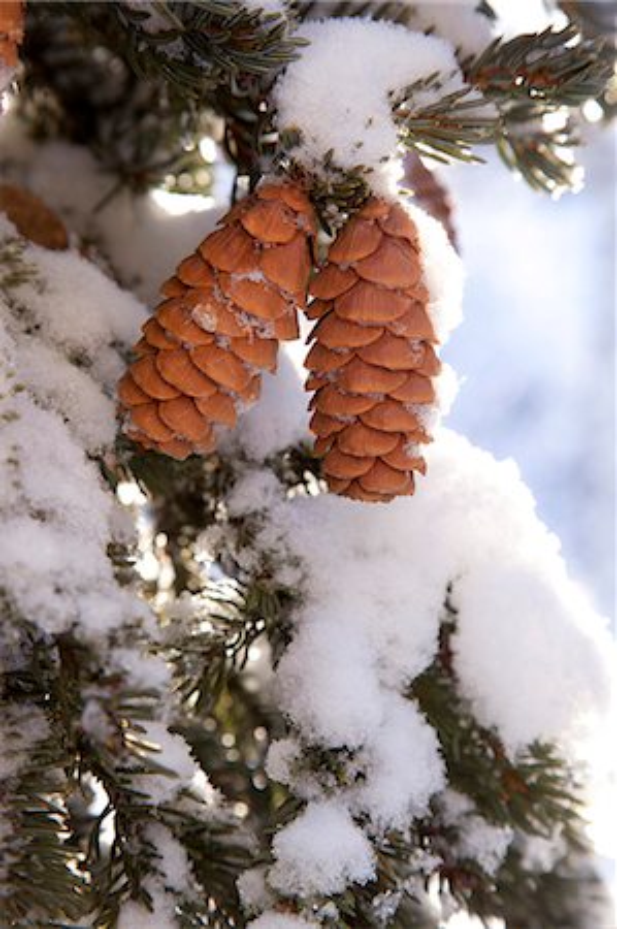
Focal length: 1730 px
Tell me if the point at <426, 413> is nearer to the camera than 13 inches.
No

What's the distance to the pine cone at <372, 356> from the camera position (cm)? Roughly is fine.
Around 57 centimeters

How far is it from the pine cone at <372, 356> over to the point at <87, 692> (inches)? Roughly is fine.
Around 6 inches

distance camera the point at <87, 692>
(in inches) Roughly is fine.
Around 19 inches

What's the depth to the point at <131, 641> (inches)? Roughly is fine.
Around 20 inches

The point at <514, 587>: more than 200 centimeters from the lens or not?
No

